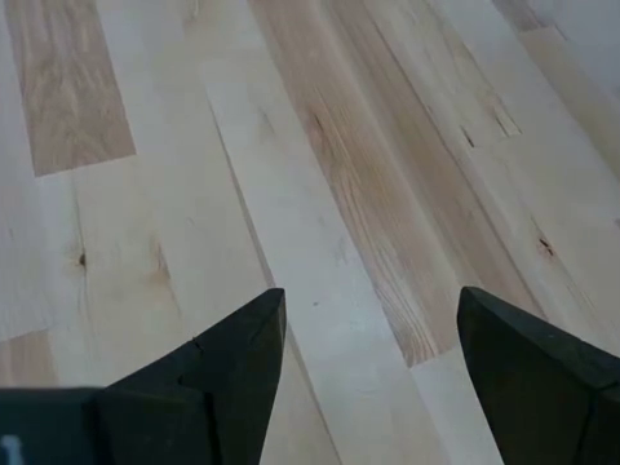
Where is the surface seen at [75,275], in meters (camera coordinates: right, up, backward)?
(-0.103, -0.019, -0.190)

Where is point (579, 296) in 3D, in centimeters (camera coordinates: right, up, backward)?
(14.2, -3.4, -21.1)

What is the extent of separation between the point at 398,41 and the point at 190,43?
130mm

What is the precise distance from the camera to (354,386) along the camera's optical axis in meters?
0.183

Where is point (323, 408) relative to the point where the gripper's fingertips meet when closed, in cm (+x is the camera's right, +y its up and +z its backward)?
(-1.1, -5.6, -7.0)

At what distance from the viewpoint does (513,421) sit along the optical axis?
3.04 inches

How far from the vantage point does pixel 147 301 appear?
189 millimetres

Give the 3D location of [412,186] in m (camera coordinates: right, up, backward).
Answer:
(0.057, 0.025, -0.227)

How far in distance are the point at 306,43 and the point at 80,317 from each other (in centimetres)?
19.7

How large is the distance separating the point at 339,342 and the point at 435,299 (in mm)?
53

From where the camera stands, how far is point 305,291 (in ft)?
0.649

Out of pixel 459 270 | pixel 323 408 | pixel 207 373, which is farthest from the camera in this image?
pixel 459 270

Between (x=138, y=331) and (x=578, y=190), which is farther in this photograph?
(x=578, y=190)

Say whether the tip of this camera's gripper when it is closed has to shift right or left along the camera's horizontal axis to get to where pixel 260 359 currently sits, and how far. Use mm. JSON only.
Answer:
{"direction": "left", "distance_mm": 27}

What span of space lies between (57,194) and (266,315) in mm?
164

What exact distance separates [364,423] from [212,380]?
13.4cm

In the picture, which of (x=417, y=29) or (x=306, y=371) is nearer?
(x=306, y=371)

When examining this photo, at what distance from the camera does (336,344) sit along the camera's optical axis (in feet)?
0.621

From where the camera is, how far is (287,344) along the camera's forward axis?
0.187 m

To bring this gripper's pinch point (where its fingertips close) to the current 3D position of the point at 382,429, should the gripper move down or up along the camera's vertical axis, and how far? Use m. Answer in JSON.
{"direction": "down", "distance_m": 0.065}

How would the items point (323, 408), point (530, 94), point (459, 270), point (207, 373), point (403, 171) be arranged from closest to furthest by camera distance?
point (207, 373) → point (323, 408) → point (459, 270) → point (403, 171) → point (530, 94)

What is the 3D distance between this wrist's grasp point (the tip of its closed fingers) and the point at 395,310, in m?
0.095

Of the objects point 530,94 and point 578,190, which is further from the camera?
point 530,94

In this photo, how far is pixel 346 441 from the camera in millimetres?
174

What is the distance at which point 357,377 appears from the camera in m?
0.184

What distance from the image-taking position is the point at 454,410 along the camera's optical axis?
0.183 meters

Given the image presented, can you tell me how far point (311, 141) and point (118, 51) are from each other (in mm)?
122
